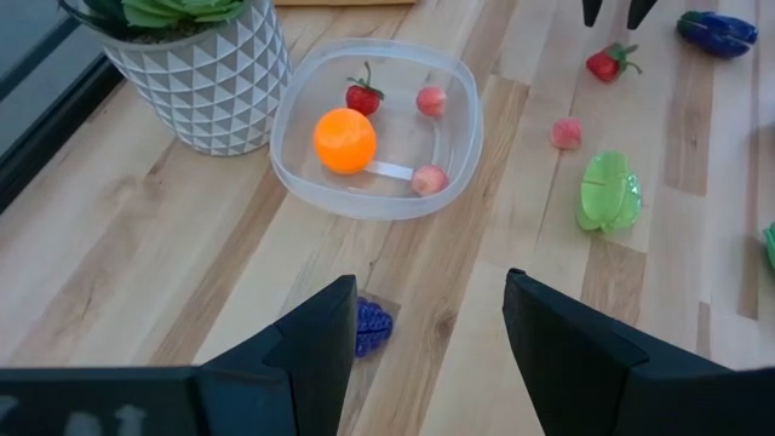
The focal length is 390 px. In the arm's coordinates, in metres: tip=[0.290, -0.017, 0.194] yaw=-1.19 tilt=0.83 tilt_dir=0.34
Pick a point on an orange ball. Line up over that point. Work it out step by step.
Orange ball: pixel (345, 139)
Spot straight below the gripper: (394, 374)
Gap right in the image ≈ -0.042 m
Gap up in the image ≈ 0.173 m
Image right, in the arm's axes = (cos(yaw), sin(yaw)) = (cos(-1.19), sin(-1.19)) = (0.372, -0.928)
Image up, in the arm's axes = (-sin(yaw), cos(yaw)) = (0.928, 0.372)
Move = gap right × image right + gap up × image up = -0.042 × (0.372, -0.928) + 0.173 × (0.928, 0.372) = (0.145, 0.103) m
Goal = tip + move = (0.290, -0.017) + (0.145, 0.103) = (0.435, 0.086) m
Length of the move = √(0.145² + 0.103²) = 0.178 m
Lined up already (within 0.02 m)? 0.178 ≥ 0.02, so no
